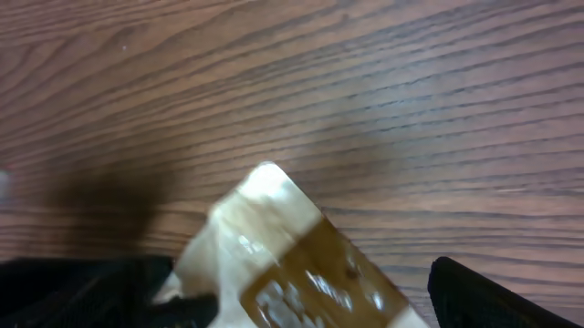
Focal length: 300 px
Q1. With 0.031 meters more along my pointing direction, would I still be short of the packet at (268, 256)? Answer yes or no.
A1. yes

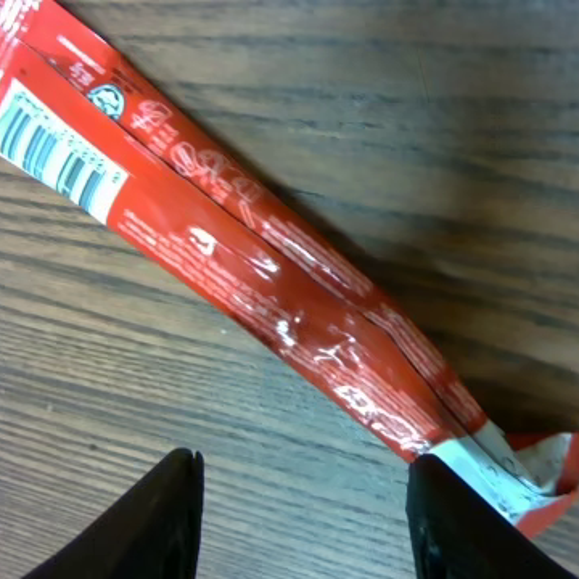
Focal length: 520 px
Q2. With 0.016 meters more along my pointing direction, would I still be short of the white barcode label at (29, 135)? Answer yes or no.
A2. yes

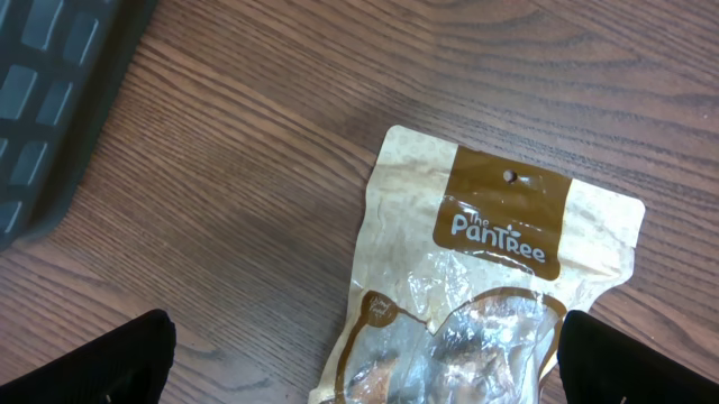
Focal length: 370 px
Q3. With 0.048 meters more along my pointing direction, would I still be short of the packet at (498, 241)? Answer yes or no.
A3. yes

